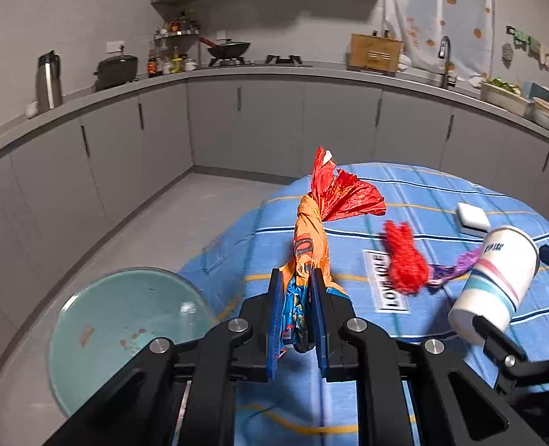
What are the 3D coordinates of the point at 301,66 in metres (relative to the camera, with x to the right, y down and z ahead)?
(0.151, -0.965, 1.353)

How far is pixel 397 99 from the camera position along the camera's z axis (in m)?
1.13

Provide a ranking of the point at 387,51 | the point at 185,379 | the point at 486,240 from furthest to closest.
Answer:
1. the point at 387,51
2. the point at 486,240
3. the point at 185,379

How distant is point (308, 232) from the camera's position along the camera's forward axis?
0.14 m

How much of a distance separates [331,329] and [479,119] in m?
1.58

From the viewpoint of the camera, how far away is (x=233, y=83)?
1380 mm

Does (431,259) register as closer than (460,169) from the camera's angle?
Yes

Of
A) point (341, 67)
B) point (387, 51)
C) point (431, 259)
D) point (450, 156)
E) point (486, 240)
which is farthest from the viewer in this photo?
point (341, 67)

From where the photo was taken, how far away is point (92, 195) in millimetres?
1017

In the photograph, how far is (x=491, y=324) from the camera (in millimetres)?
112

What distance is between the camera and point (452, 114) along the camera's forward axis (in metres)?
1.05

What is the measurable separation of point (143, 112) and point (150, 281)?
50.31 inches

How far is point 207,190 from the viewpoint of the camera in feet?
5.48

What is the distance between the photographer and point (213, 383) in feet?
0.18

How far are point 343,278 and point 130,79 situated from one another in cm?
164.7

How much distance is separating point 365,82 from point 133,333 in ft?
4.65

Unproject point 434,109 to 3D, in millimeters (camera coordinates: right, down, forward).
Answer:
(863, -617, 1081)

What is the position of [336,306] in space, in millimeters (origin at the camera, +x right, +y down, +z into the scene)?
(23, 32, 90)

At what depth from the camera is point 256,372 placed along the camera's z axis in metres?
0.07

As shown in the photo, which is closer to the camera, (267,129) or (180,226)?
(180,226)

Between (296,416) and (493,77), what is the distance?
235.1 cm

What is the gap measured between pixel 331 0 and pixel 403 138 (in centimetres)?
120.3

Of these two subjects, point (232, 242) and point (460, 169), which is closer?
point (232, 242)
